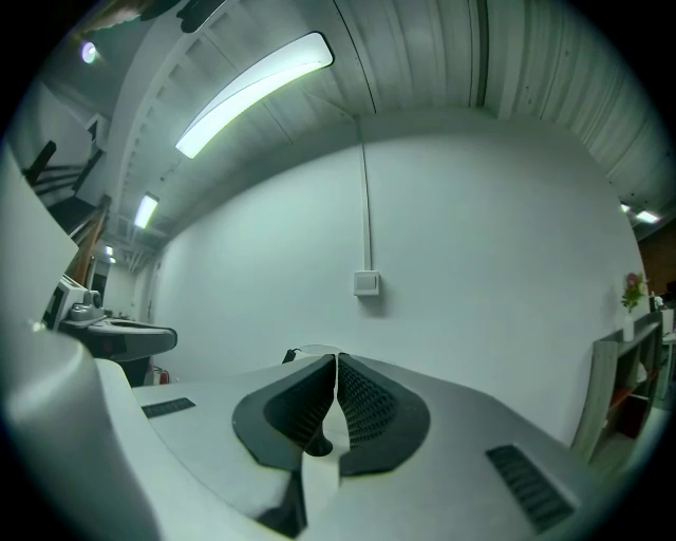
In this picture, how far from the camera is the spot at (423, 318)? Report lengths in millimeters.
~481 millimeters

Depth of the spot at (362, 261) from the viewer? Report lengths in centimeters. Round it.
~61 centimeters

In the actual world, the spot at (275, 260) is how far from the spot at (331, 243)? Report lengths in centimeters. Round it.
~32 centimeters

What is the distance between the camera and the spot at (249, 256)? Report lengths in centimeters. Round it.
~88 centimeters

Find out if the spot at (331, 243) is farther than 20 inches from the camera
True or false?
true

